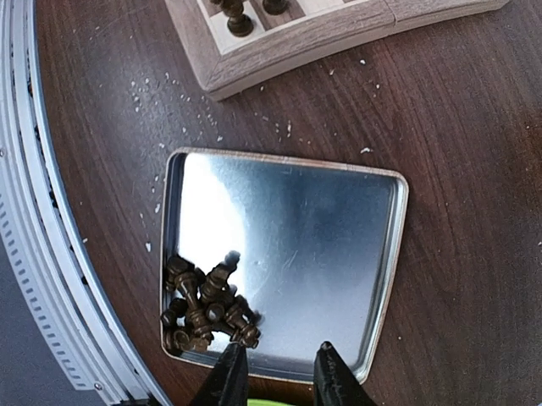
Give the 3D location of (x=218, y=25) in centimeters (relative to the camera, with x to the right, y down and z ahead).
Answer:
(-3.9, -12.0, 17.0)

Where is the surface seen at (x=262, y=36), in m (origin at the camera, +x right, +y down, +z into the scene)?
(-0.008, -0.108, 0.168)

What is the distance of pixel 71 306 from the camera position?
0.22 metres

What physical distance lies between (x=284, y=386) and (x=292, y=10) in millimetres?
292

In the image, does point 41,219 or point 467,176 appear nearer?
point 467,176

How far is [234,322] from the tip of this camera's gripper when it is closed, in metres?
0.11

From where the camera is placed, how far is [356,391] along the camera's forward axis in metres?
0.06

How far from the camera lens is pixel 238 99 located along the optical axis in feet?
0.65

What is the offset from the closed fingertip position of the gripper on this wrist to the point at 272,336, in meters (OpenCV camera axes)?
(-0.004, 0.051, 0.116)

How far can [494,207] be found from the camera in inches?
7.39

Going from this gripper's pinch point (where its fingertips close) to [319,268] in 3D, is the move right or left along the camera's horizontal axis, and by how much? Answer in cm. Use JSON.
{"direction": "right", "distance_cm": 3.0}

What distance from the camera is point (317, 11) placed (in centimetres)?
16.3

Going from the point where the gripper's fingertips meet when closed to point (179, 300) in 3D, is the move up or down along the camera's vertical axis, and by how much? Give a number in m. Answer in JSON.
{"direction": "down", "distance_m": 0.022}

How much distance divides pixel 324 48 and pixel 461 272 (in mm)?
200

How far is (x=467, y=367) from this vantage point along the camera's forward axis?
20.0 cm

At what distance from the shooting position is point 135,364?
0.728 feet

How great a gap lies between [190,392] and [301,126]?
0.830 feet

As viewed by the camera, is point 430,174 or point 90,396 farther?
point 90,396

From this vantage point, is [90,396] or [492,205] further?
[90,396]

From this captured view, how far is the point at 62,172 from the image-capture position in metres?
0.21

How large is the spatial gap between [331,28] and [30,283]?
1.207ft

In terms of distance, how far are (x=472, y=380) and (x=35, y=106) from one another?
1.699ft

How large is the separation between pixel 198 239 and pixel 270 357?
11.1cm

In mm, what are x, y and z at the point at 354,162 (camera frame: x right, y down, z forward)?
(55, -27, 195)

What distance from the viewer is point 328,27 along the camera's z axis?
0.16 m
